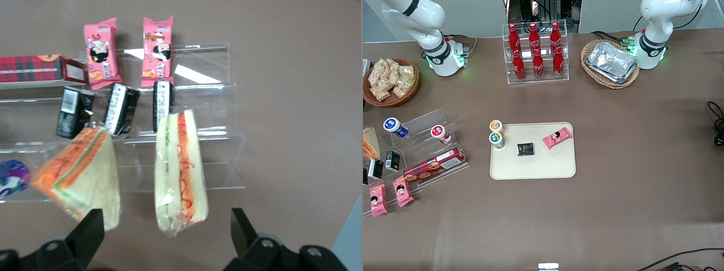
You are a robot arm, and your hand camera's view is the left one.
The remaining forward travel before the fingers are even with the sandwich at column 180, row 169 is 0.08 metres.
